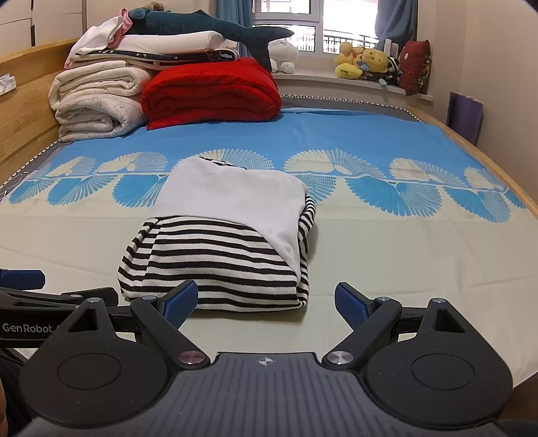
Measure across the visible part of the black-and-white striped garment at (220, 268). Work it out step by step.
Actual span ≈ 12.2 cm
Edges: (213, 218), (227, 310)
Span in pixels = √((227 - 213)² + (310 - 218)²) = 93 px
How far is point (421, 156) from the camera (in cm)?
73.0
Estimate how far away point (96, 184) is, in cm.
62.0
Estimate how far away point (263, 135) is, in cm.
83.7
